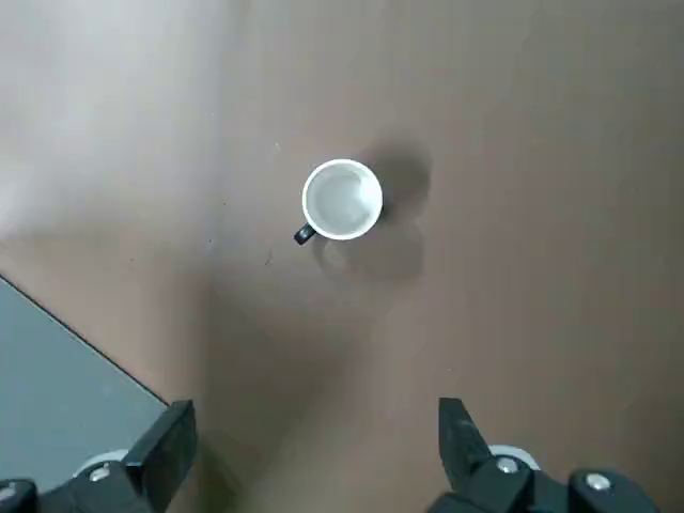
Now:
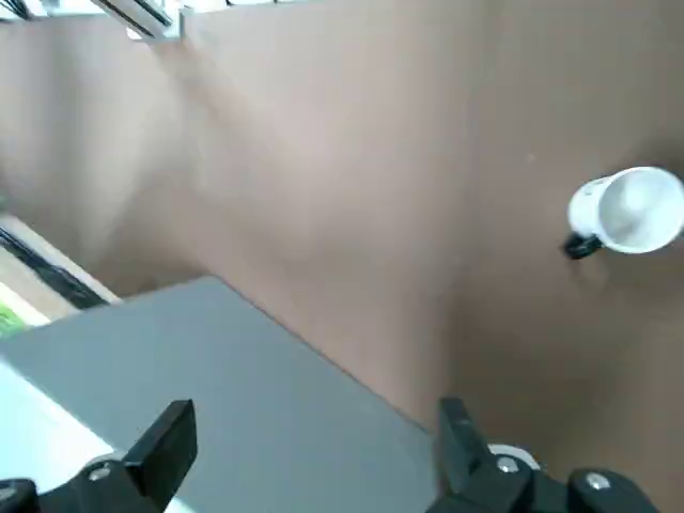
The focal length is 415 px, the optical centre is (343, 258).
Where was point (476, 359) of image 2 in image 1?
[227, 338]
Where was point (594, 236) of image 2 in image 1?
[310, 221]
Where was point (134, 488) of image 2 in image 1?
on the gripper
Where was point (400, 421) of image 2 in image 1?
[149, 399]
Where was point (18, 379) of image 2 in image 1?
out of view
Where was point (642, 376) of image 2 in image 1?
[376, 355]
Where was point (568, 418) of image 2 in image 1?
[311, 394]
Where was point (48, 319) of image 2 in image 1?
out of view
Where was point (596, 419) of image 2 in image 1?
[336, 395]
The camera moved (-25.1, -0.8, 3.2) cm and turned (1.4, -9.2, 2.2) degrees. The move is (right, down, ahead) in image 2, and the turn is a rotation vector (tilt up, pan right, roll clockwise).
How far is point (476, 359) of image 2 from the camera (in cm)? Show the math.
In image 1: (227, 338)
Lens distortion: small
Corrected for the turn = (227, 338) rotated by (-1.4, 9.2, -2.2) degrees = (299, 349)
Shift in x = 299 − 476 = -177 px
Pixels from centre = 299 − 343 = -44 px
Depth = (focal length × move right − pixels from centre × move ahead) / shift = (415 × (-25.1) − (-44) × 3.2) / (-177) = (-10416.5 − (-140.8)) / (-177) = -10275.7 / (-177) = 58.1 cm
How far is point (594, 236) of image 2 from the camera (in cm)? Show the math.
In image 1: (310, 221)
Lens distortion: small
Corrected for the turn = (310, 221) rotated by (-1.4, 9.2, -2.2) degrees = (376, 231)
Shift in x = 376 − 594 = -218 px
Pixels from centre = 376 − 343 = 33 px
Depth = (focal length × move right − pixels from centre × move ahead) / shift = (415 × (-25.1) − 33 × 3.2) / (-218) = (-10416.5 − 105.6) / (-218) = -10522.1 / (-218) = 48.3 cm
